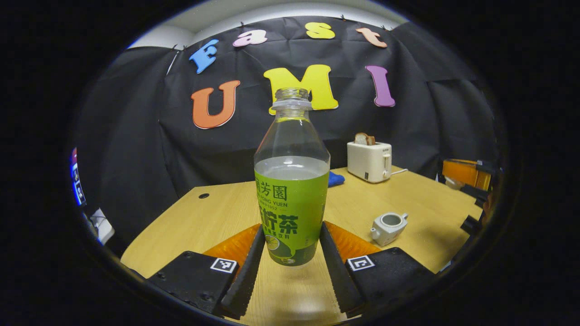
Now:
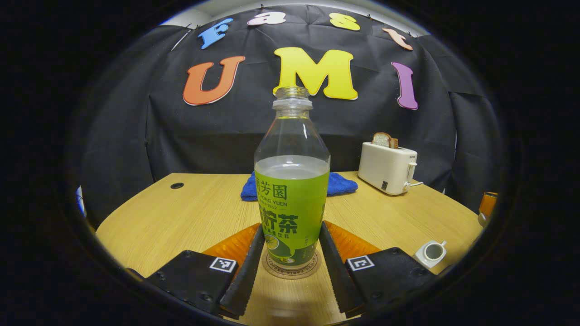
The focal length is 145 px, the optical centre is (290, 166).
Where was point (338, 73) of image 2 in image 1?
[319, 87]
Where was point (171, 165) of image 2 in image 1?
[192, 182]
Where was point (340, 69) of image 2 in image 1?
[321, 83]
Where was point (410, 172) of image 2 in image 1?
[387, 162]
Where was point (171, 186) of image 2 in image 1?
[199, 197]
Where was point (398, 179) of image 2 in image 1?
[377, 169]
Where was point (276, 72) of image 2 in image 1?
[268, 94]
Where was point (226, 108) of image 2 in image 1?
[233, 130]
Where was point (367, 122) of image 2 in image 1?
[349, 125]
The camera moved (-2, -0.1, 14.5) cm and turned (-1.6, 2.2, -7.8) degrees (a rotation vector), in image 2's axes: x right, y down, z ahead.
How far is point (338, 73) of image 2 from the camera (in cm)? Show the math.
Same point in image 1: (319, 87)
Lens distortion: too large to triangulate
Estimated depth ≈ 46.5 cm
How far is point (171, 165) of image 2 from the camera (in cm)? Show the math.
Same point in image 1: (192, 182)
Lens distortion: too large to triangulate
Estimated depth ≈ 53.6 cm
